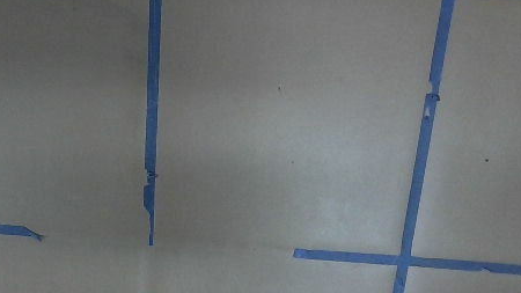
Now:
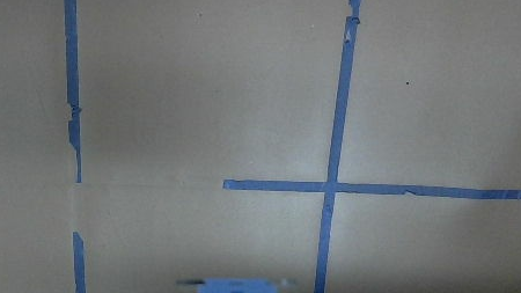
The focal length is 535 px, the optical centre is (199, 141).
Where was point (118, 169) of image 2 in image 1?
[190, 234]
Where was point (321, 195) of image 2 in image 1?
[393, 268]
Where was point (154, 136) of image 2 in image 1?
[227, 203]
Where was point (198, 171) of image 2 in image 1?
[269, 240]
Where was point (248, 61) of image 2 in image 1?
[324, 134]
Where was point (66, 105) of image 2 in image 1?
[143, 171]
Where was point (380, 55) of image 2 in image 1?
[459, 131]
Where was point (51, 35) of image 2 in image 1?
[133, 104]
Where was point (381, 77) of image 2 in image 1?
[459, 153]
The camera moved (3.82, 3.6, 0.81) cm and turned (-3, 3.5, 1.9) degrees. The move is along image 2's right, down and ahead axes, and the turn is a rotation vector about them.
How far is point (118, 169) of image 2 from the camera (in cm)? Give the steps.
Match in image 1: (190, 234)
Lens distortion: small
Without the rotation = (190, 234) rotated by (3, -3.5, -1.9) degrees = (160, 206)
Disparity in x = 160 − 118 = 42 px
Pixels from centre = 160 − 199 = -39 px
Depth = (focal length × move right − pixels from centre × move ahead) ÷ disparity = (535 × 3.82 − (-39) × 0.81) ÷ 42 = (2043.7 − (-31.59)) ÷ 42 = 2075.29 ÷ 42 = 49.4 cm
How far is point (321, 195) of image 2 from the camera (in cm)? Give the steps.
Match in image 1: (393, 268)
Lens distortion: small
Without the rotation = (393, 268) rotated by (3, -3.5, -1.9) degrees = (358, 231)
Disparity in x = 358 − 321 = 37 px
Pixels from centre = 358 − 199 = 159 px
Depth = (focal length × move right − pixels from centre × move ahead) ÷ disparity = (535 × 3.82 − 159 × 0.81) ÷ 37 = (2043.7 − 128.79) ÷ 37 = 1914.91 ÷ 37 = 51.8 cm
